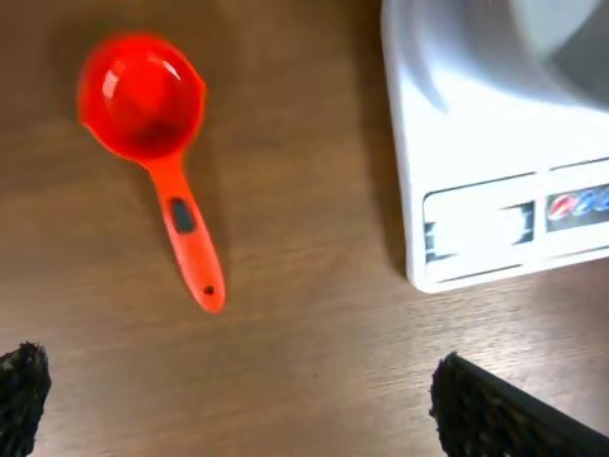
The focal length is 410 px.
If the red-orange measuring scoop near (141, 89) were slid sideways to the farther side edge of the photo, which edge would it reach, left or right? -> right
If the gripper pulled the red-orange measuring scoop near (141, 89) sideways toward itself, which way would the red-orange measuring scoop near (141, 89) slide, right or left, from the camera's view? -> right
